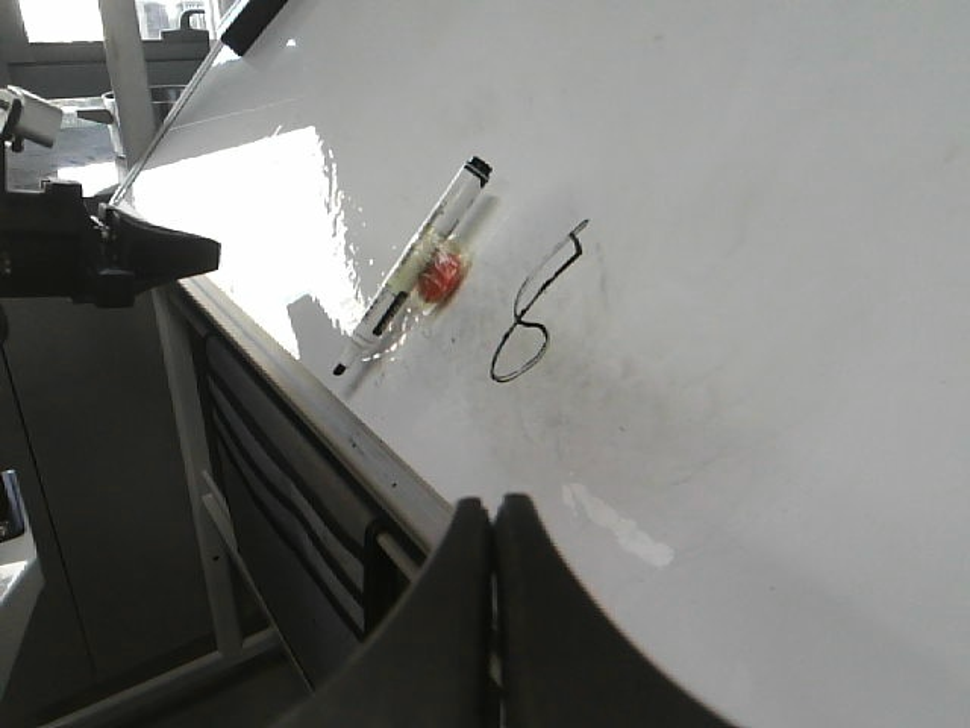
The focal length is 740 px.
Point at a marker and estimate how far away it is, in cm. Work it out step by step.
Position in the image: (470, 181)
Endpoints: (338, 375), (482, 161)
Apparent span = sqrt((482 - 338)**2 + (375 - 161)**2) = 258 px
Physical span ~ 14.9 cm
Distance from the camera = focal length * physical span / apparent span = 740 * 14.9 / 258 = 42.7 cm
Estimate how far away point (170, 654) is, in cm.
118.4
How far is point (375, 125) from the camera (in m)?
0.55
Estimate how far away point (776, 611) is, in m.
0.23
